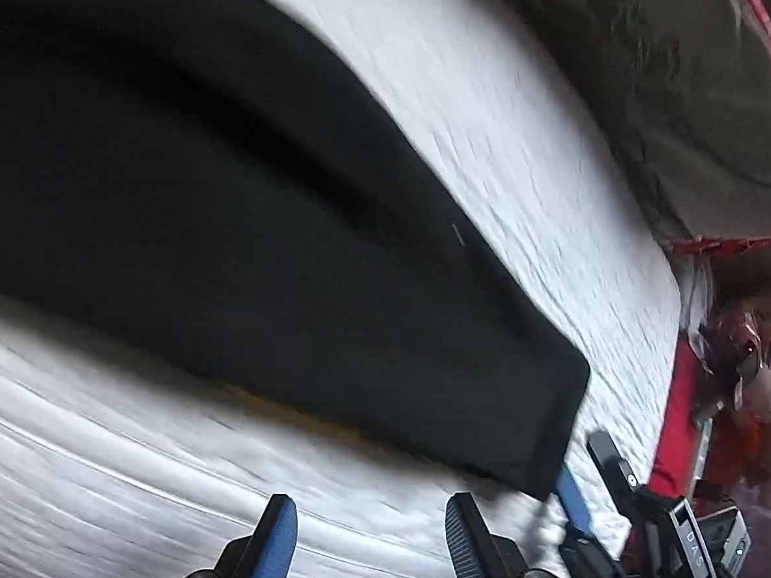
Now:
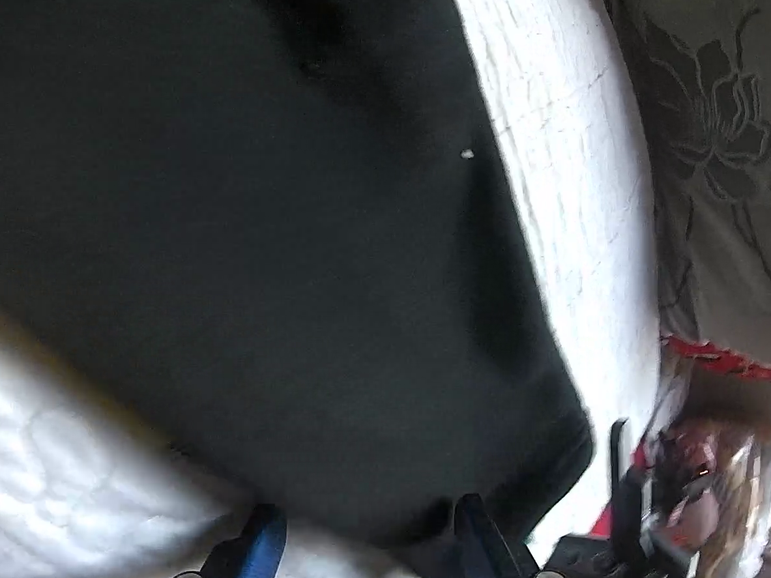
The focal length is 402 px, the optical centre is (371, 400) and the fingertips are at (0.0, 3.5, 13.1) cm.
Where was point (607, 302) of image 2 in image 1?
[589, 251]
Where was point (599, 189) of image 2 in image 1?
[551, 176]
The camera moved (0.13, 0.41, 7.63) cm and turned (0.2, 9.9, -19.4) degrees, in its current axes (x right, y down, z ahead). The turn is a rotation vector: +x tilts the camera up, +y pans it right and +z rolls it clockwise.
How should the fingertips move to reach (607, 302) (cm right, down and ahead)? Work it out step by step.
Same point in image 1: (589, 251)
Lens distortion: too large to triangulate
Estimated depth ~ 22.8 cm
Right of the camera ~ 15.6 cm
Down from the camera ~ -6.5 cm
From the fingertips = (right, down, depth) - fingertips = (15.6, -6.5, 22.8) - (0.0, 3.5, 13.1) = (15.6, -10.0, 9.7) cm
Between the fingers? no
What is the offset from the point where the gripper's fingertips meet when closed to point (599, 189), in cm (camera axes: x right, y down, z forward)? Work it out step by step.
Same point in image 1: (551, 176)
Lens distortion: large, but it has little effect on this depth
With the camera's turn undone = (551, 176) rotated by (-0.2, -9.9, 19.4) degrees = (531, 250)
Parallax in x = 531 - 599 = -68 px
Pixels from centre = 531 - 371 = 160 px
Depth = (focal length * move right - pixels from centre * move ahead) / parallax = (402 * 0.13 - 160 * 7.63) / (-68) = (52.26 - 1220.8) / (-68) = -1168.54 / (-68) = 17.2 cm
Right of the camera ~ 12.5 cm
Down from the camera ~ -11.5 cm
From the fingertips = (right, down, depth) - fingertips = (12.5, -11.5, 17.2) - (0.0, 3.5, 13.1) = (12.5, -15.0, 4.1) cm
Between the fingers? no
